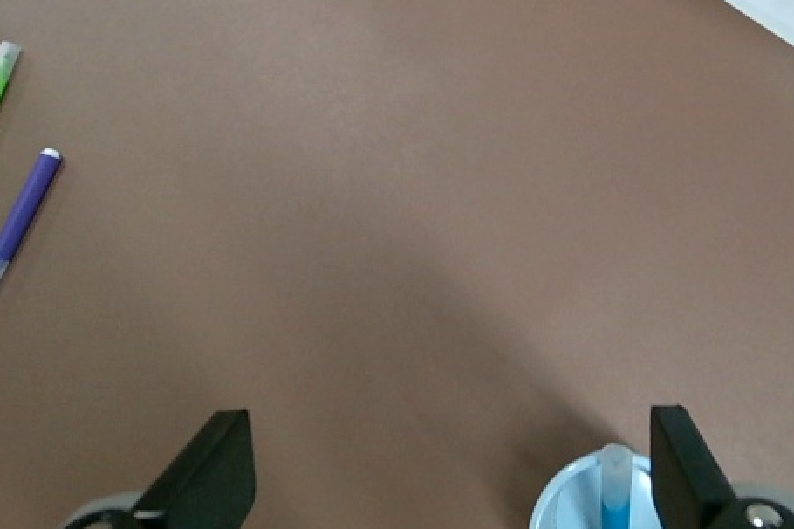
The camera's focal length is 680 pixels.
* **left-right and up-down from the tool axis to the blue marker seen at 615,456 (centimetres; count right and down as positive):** [7, 10]
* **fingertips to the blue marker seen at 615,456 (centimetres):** 20
